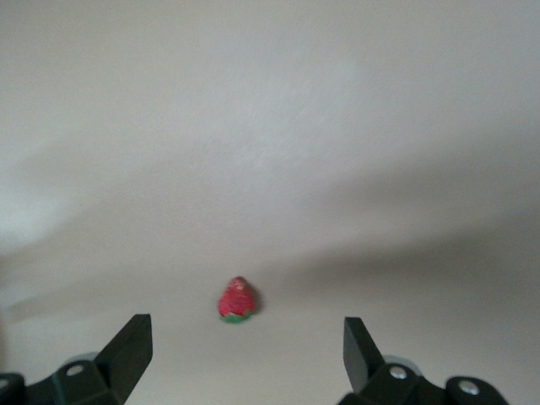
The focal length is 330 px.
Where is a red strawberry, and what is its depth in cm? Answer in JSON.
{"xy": [237, 305], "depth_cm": 28.4}
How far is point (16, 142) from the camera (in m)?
0.333
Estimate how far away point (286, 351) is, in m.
0.292
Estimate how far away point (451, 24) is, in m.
0.222
